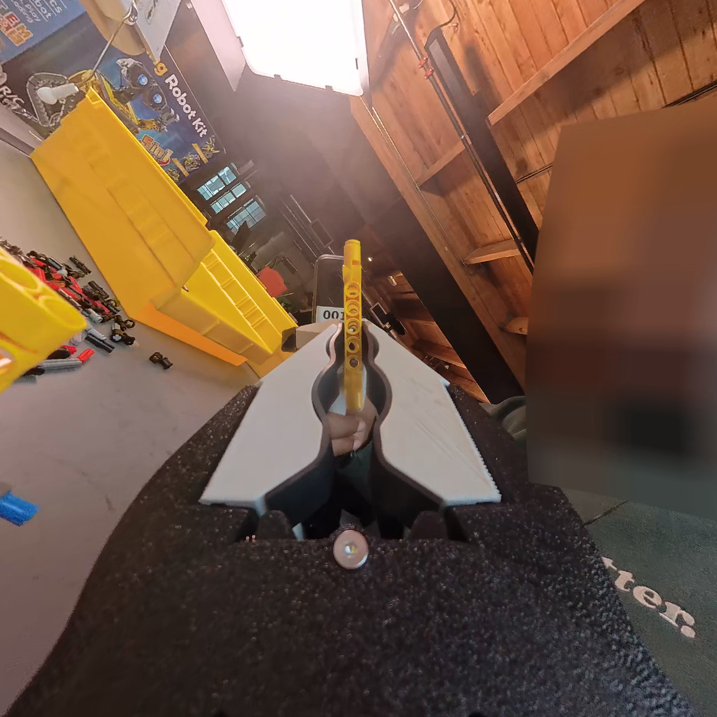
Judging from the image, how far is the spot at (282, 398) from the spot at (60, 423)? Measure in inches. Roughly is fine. 5 inches.
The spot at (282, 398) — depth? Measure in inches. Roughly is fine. 4 inches.
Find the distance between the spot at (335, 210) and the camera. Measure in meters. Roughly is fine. 4.94 meters.
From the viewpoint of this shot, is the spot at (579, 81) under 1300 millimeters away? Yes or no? No.
